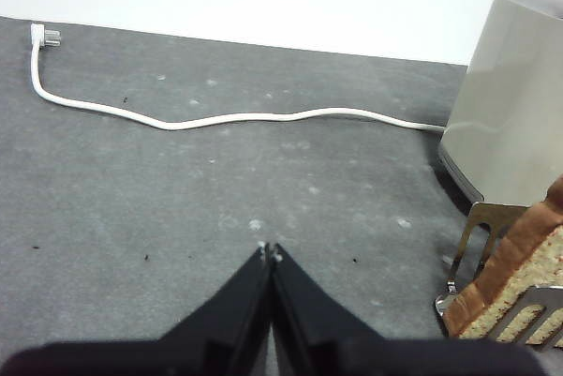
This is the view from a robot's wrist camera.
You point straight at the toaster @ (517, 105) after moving 181 mm to the right and 8 mm up.
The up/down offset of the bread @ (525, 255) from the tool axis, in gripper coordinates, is 34 mm down.
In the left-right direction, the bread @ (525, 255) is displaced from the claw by 118 mm to the right.
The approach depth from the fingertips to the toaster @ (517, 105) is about 196 mm.
